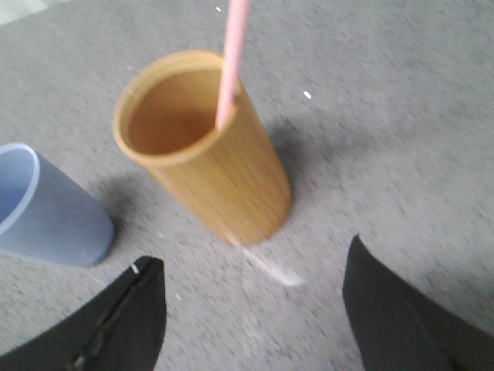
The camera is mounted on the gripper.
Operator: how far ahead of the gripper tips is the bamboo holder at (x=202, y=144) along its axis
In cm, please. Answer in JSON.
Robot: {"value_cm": 9.6}
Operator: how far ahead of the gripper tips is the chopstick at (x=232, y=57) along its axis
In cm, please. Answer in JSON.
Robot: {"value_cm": 9.3}
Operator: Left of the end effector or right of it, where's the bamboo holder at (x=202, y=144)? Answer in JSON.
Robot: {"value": "left"}
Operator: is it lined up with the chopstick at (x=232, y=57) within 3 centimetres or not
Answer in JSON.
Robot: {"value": false}
